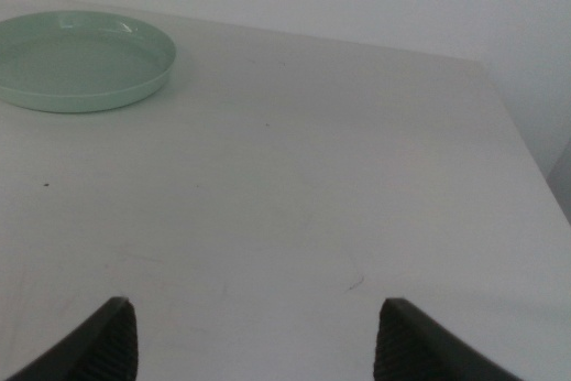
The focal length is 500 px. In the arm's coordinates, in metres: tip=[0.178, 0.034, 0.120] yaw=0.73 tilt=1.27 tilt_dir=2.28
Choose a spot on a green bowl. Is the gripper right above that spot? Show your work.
Green bowl: pixel (70, 61)
Going straight down, the gripper lands: below the image
Offset right in the image ~ -0.158 m
Offset up in the image ~ 0.384 m
Image right, in the arm's axes = (cos(yaw), sin(yaw)) = (cos(0.73), sin(0.73)) = (0.745, 0.667)
Image up, in the arm's axes = (-sin(yaw), cos(yaw)) = (-0.667, 0.745)
Move = offset right * image right + offset up * image up = -0.158 * (0.745, 0.667) + 0.384 * (-0.667, 0.745) = (-0.374, 0.181) m
Target = tip + move = (0.178, 0.034) + (-0.374, 0.181) = (-0.196, 0.215) m
Distance to move = sqrt((-0.374)**2 + 0.181**2) = 0.415 m
Lined up (within 0.02 m)? 0.415 >= 0.02, so no
